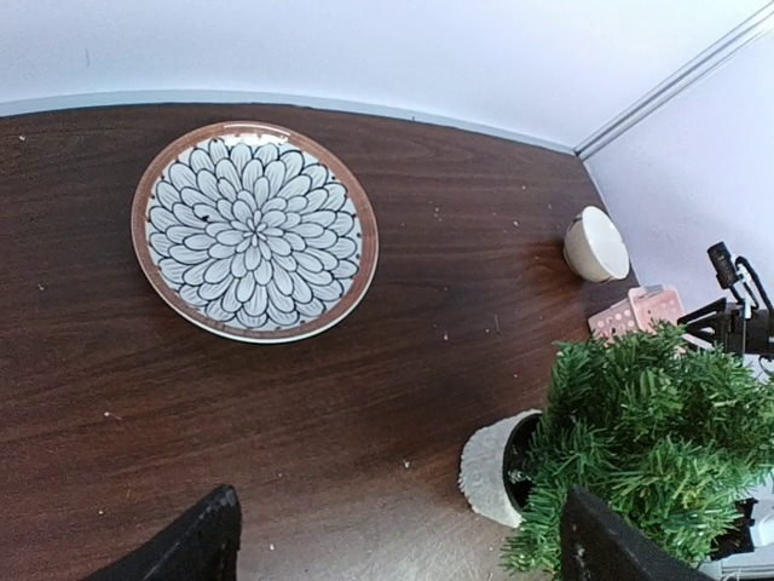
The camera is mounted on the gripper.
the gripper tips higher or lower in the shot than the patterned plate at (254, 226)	lower
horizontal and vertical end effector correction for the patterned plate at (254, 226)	left: 12.6 centimeters; up: 1.0 centimeters
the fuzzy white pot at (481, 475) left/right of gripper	right
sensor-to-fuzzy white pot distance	32.3 centimeters
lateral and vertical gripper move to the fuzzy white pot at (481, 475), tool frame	right: 6.9 centimeters; down: 18.1 centimeters
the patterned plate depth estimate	32.9 centimeters
